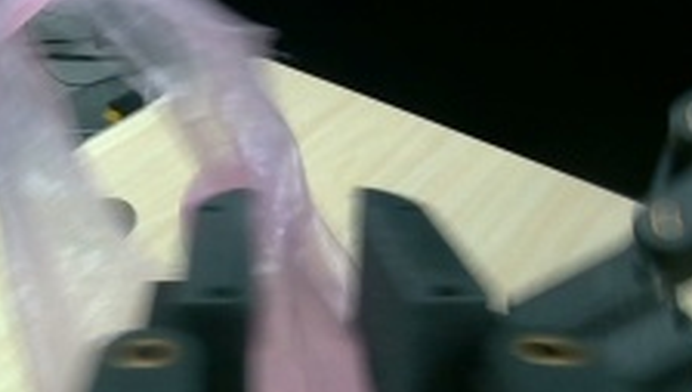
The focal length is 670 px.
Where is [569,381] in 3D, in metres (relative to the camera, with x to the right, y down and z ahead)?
(0.021, 0.017, 0.066)

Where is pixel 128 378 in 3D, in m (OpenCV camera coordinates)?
(-0.021, 0.018, 0.062)

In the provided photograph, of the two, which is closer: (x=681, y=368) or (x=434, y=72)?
(x=681, y=368)

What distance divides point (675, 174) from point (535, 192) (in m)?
0.376

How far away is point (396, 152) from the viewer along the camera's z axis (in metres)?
0.535

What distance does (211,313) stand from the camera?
2.93 inches

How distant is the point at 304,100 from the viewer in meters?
0.585

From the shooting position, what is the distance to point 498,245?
460 mm

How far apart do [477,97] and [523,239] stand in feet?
2.066

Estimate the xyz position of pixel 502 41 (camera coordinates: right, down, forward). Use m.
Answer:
(0.218, -0.221, 0.998)

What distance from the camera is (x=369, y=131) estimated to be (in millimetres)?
555

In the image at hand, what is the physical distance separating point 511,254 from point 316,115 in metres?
0.204

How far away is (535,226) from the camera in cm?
47.8

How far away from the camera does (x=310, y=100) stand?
0.586 m

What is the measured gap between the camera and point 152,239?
17.27 inches

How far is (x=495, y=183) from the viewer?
51.3 cm

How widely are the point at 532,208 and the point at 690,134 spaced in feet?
1.208

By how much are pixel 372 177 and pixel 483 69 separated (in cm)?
58.5

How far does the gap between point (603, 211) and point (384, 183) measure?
0.152 meters
